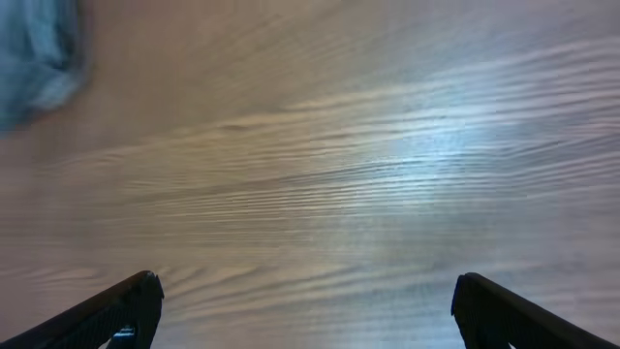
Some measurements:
Q1. Could you estimate how far the spot at pixel 96,16 is from the camera?
A1. 45.2 cm.

Q2. What's the camera depth reading for the spot at pixel 239,101?
A2. 35.1 cm.

Q3. What's the range from the camera to the spot at pixel 23,171?
A3. 51.3 cm.

Q4. By how much does the camera's distance to the spot at pixel 144,43 exceed its distance to the spot at pixel 613,210?
A4. 18.8 cm.

Q5. How far from the camera would you say the spot at pixel 49,214 is?
A5. 48.3 cm.

